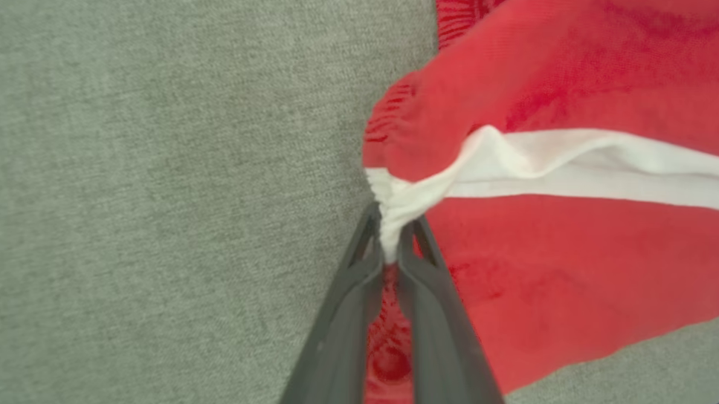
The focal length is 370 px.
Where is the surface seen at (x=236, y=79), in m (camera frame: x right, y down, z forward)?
(-0.036, -0.036, 0.106)

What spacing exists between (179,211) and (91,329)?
1.66 inches

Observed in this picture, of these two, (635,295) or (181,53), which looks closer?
(181,53)

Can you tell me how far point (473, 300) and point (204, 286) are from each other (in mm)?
82

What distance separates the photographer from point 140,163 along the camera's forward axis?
106 millimetres

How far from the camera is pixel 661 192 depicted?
0.390 feet

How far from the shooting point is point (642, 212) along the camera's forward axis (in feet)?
0.393

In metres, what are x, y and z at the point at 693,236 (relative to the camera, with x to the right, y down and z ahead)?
(0.123, 0.013, 0.124)

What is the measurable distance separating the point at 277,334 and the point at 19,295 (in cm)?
7.3

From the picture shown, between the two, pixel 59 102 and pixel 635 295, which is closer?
pixel 59 102

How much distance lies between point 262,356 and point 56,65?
0.339 ft

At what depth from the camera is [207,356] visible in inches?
4.48

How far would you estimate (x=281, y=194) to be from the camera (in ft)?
0.360

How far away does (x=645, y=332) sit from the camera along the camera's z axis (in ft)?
0.430

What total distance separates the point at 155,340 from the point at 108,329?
0.014 meters

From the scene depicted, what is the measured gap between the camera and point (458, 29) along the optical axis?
0.106 metres

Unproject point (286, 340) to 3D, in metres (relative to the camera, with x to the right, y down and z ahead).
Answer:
(-0.022, 0.042, 0.115)

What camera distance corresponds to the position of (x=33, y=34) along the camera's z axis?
103 millimetres

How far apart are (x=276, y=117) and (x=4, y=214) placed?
0.264 feet

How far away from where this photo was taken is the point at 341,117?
109 mm
